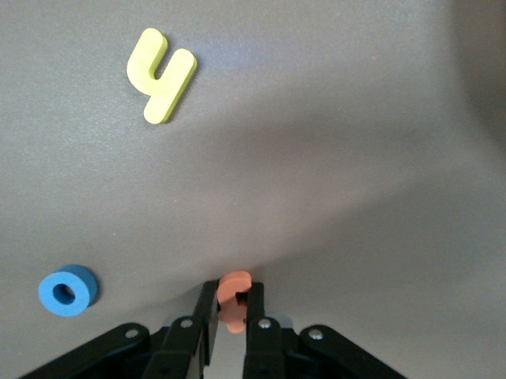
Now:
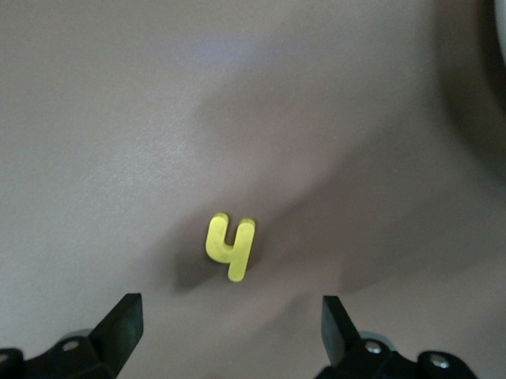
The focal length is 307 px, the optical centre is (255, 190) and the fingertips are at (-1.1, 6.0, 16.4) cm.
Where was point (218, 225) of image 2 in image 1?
[151, 41]
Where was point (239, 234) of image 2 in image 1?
[172, 64]
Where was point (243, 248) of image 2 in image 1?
[172, 83]
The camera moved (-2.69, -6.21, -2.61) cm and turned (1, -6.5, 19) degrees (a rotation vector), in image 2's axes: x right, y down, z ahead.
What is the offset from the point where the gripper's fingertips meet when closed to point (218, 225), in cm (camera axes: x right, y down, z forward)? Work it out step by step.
In image 1: (151, 41)
Lens distortion: small
Corrected for the turn = (151, 41) rotated by (-1, 6.5, -19) degrees = (149, 87)
Shift in y = 87 - 225 = -138 px
Pixels from centre = 87 - 190 = -103 px
Depth = (focal length * move down - pixels from centre * move ahead) / shift = (307 * (-6.21) - (-103) * (-2.61)) / (-138) = (-1906.47 - 268.83) / (-138) = -2175.3 / (-138) = 15.8 cm
Right of the camera = (x - centre x) * depth / focal length = (218 - 255) * 15.8 / 307 = -1.9 cm
Down from the camera = (y - centre y) * depth / focal length = (225 - 190) * 15.8 / 307 = 1.8 cm
From the fingertips = (right, down, depth) - fingertips = (-1.9, 1.8, 15.8) - (-1.1, 6.0, 16.4) = (-0.8, -4.2, -0.6) cm
If I closed now, would that point be between the fingertips? no
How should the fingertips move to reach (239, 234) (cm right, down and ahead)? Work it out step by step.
In image 1: (172, 64)
Lens distortion: small
Corrected for the turn = (172, 64) rotated by (-1, 6.5, -19) degrees = (174, 101)
Shift in y = 101 - 234 = -133 px
Pixels from centre = 101 - 190 = -89 px
Depth = (focal length * move down - pixels from centre * move ahead) / shift = (307 * (-6.21) - (-89) * (-2.61)) / (-133) = (-1906.47 - 232.29) / (-133) = -2138.76 / (-133) = 16.1 cm
Right of the camera = (x - centre x) * depth / focal length = (239 - 255) * 16.1 / 307 = -0.8 cm
Down from the camera = (y - centre y) * depth / focal length = (234 - 190) * 16.1 / 307 = 2.3 cm
From the fingertips = (right, down, depth) - fingertips = (-0.8, 2.3, 16.1) - (-1.1, 6.0, 16.4) = (0.3, -3.7, -0.3) cm
If I closed now, would that point be between the fingertips? no
